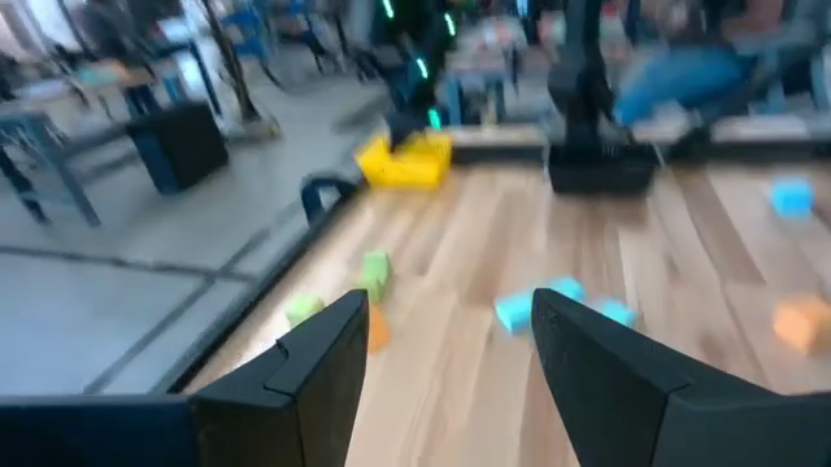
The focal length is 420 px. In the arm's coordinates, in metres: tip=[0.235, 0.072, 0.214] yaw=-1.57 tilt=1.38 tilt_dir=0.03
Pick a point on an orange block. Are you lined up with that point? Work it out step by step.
Orange block: pixel (803, 313)
Spot straight below the gripper: below the image
Error right in the image ≈ 0.284 m
Error up in the image ≈ 0.182 m
Image right, in the arm's axes = (cos(yaw), sin(yaw)) = (cos(-1.57), sin(-1.57)) = (0.001, -1.000)
Image up, in the arm's axes = (-sin(yaw), cos(yaw)) = (1.000, 0.001)
Move = error right × image right + error up × image up = 0.284 × (0.001, -1.000) + 0.182 × (1.000, 0.001) = (0.182, -0.284) m
New position = tip + move = (0.235, 0.072) + (0.182, -0.284) = (0.417, -0.212) m
Distance to move = √(0.182² + (-0.284)²) = 0.337 m
Lined up (within 0.02 m)? 0.337 ≥ 0.02, so no
